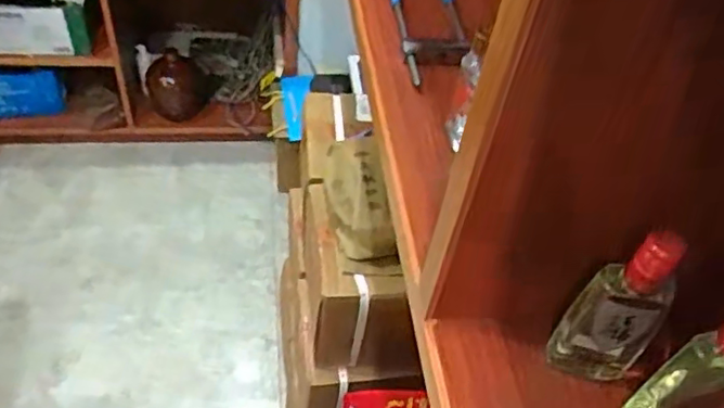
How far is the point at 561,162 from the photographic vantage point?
1.519ft

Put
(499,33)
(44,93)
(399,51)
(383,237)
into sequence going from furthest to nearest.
1. (44,93)
2. (383,237)
3. (399,51)
4. (499,33)

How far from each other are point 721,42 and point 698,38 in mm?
16

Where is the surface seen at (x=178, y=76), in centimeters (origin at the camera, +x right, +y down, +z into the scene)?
(-55.6, -38.5, 201.4)

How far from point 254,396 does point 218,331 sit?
0.202 m

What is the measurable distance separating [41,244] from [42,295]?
0.173 metres

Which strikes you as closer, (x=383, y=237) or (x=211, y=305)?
(x=383, y=237)

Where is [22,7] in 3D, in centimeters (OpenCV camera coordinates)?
(-91.0, -52.7, 178.5)

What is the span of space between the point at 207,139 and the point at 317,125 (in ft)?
3.314

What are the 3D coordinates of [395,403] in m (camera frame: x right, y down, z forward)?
(0.051, 0.309, 1.031)

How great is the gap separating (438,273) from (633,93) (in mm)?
217

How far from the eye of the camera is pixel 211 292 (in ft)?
5.784

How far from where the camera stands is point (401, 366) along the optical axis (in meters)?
1.128

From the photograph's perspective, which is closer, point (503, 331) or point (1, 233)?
point (503, 331)

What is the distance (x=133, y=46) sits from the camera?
6.961ft

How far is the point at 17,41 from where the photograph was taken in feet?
6.038

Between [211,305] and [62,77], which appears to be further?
[62,77]

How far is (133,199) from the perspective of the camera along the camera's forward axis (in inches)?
78.34

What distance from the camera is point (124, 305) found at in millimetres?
1728

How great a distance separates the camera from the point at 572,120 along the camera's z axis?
43.1 cm

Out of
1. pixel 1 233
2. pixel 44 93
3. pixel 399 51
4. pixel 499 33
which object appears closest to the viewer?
pixel 499 33

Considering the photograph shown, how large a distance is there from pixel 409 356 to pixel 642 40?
821mm

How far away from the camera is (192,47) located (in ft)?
7.742
